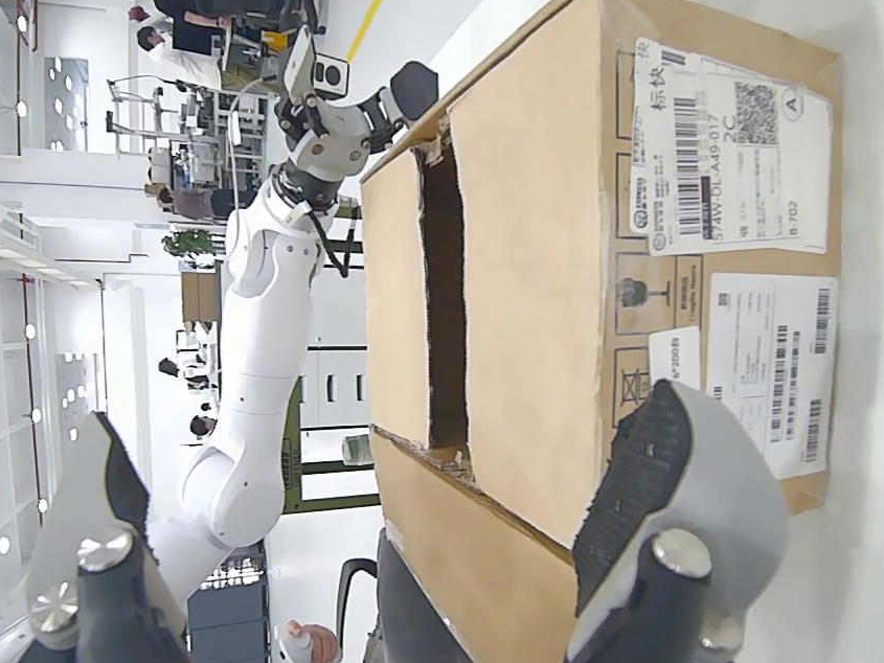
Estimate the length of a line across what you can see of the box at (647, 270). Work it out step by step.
Physical span: about 38.2 cm
Endpoints: (375, 447), (841, 145)
Span in pixels = sqrt((841 - 375)^2 + (447 - 145)^2) = 555 px
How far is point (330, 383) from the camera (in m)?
2.109
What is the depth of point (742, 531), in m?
0.075
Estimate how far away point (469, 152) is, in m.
0.279
